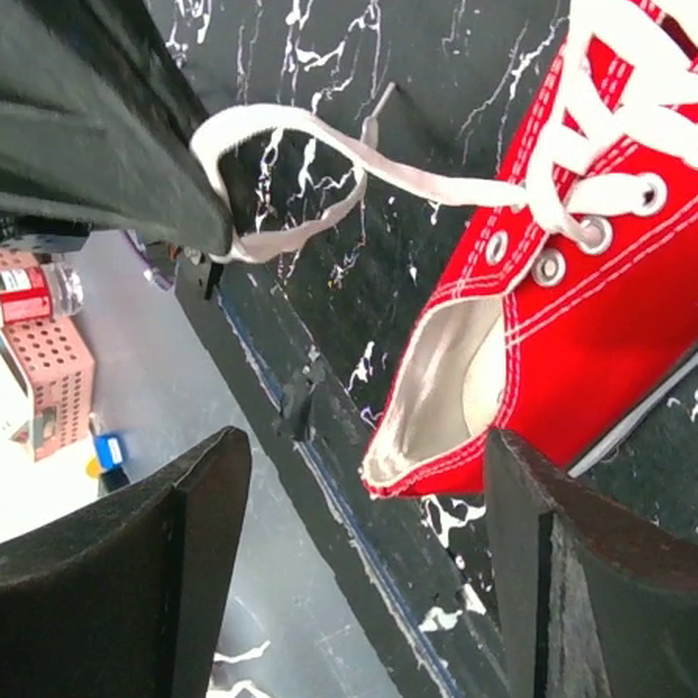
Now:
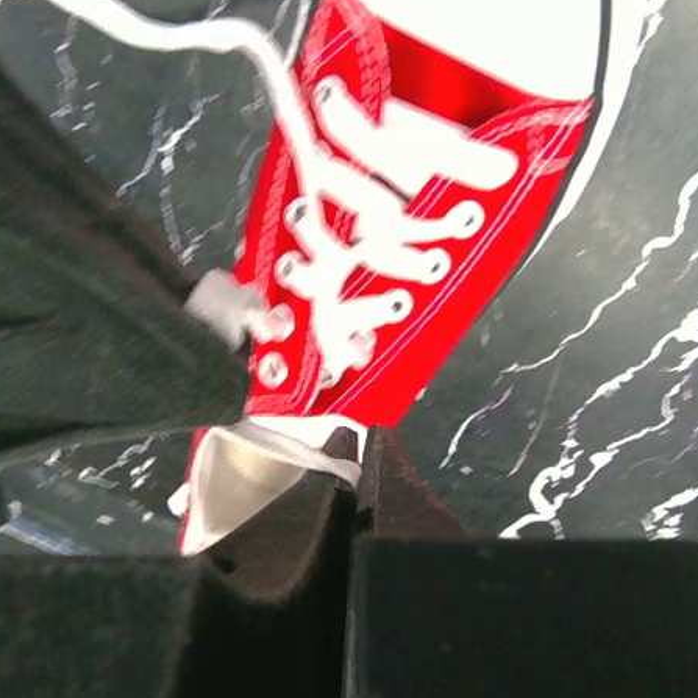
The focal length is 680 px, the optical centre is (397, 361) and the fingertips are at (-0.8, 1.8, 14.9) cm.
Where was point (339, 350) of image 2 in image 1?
[569, 236]
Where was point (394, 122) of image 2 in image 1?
out of view
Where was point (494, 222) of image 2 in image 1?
out of view
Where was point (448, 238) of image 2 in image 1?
out of view
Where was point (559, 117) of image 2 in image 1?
out of view
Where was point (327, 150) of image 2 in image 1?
out of view
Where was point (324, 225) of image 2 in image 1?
[594, 81]
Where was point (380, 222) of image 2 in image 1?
[655, 80]
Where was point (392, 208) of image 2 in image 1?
[677, 64]
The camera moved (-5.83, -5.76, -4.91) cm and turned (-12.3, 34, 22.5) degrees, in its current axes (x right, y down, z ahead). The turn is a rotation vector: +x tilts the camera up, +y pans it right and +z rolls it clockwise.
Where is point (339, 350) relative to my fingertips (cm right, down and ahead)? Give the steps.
Match in image 1: (569, 236)
Lens distortion: small
Corrected for the turn = (569, 236) rotated by (12.3, -34, -22.5) degrees = (54, 86)
Parallax in x = 54 - 339 = -285 px
Pixels from centre = 54 - 397 = -343 px
Depth = (focal length · move right - pixels from centre · move ahead) / parallax = (680 · (-5.83) - (-343) · (-4.91)) / (-285) = (-3964.4 - 1684.13) / (-285) = -5648.53 / (-285) = 19.8 cm
Right of the camera = (x - centre x) · depth / focal length = (339 - 397) · 19.8 / 680 = -1.7 cm
Down from the camera = (y - centre y) · depth / focal length = (350 - 361) · 19.8 / 680 = -0.3 cm
From the fingertips = (right, down, depth) - fingertips = (-1.7, -0.3, 19.8) - (-0.8, 1.8, 14.9) = (-0.9, -2.1, 4.9) cm
Is that point where the fingertips would close? no
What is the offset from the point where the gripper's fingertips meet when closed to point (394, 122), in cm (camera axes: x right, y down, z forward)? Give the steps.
Match in image 1: out of view, so can't triangulate
Depth ≈ 17.1 cm
Right of the camera = (x - centre x) · depth / focal length = (394 - 397) · 17.1 / 680 = -0.1 cm
Down from the camera = (y - centre y) · depth / focal length = (122 - 361) · 17.1 / 680 = -6.0 cm
From the fingertips = (right, down, depth) - fingertips = (-0.1, -6.0, 17.1) - (-0.8, 1.8, 14.9) = (0.7, -7.8, 2.2) cm
Is that point where the fingertips would close? no
